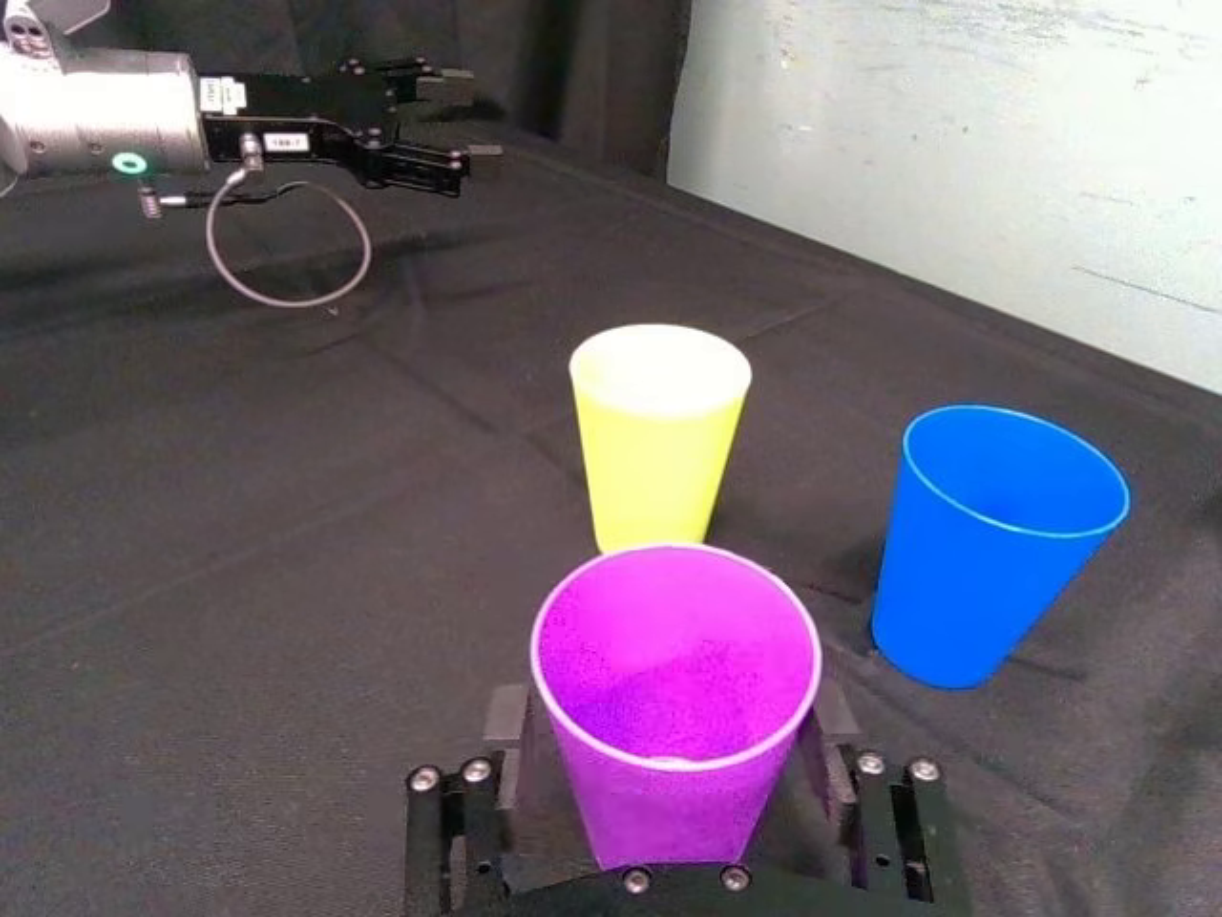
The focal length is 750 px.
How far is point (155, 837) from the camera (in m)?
0.211
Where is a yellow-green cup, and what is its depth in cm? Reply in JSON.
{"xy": [659, 390], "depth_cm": 29.2}
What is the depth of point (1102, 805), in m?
0.226
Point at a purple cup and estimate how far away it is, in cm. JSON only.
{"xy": [676, 658], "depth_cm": 19.3}
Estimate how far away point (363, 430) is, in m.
0.372
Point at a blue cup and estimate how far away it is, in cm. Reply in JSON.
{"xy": [1007, 501], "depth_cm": 26.0}
